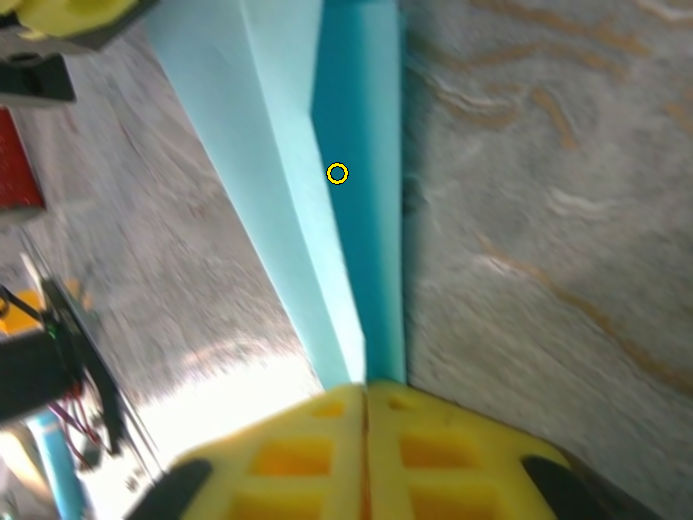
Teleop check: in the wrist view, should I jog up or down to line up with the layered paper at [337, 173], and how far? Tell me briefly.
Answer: Around 4.4 cm up, I think.
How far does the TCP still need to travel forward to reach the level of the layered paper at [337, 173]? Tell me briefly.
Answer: 1.1 cm in the pointing direction.
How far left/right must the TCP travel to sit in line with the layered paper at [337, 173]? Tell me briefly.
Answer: Just about 0.6 cm left.
